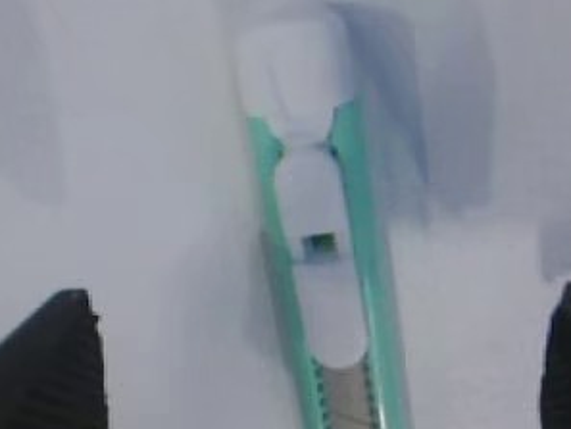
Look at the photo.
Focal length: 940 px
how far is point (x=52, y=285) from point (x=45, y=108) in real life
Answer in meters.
0.03
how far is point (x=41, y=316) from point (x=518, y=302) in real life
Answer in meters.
0.07
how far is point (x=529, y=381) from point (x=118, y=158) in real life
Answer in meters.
0.07
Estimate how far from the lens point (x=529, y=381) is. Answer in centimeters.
15
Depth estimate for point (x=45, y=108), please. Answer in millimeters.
138
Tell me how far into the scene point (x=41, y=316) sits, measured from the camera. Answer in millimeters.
111
